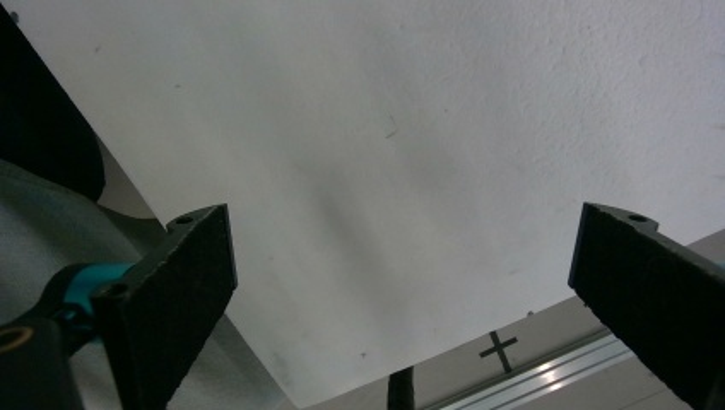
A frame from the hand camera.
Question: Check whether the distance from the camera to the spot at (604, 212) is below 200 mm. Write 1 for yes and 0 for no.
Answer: 1

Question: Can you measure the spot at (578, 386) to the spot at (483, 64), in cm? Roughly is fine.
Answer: 92 cm

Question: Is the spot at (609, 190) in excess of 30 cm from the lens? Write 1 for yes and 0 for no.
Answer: 0

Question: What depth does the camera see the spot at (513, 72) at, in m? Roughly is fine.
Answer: 0.14 m

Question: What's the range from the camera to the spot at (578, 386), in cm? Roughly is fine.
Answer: 81 cm

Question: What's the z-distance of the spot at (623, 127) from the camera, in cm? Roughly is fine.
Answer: 15 cm

